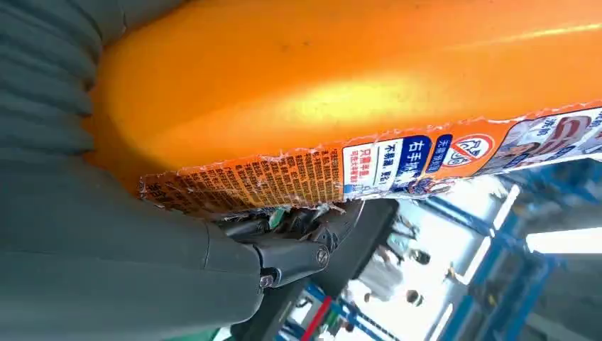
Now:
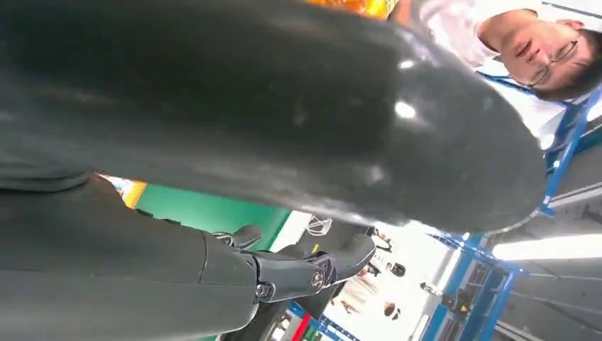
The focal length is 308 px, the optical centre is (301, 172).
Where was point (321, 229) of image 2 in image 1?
hidden
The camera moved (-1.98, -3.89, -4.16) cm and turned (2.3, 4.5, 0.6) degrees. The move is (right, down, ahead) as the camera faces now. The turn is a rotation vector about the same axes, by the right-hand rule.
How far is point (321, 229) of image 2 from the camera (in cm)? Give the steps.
Match in image 1: hidden, so can't triangulate
Depth ~ 102.7 cm
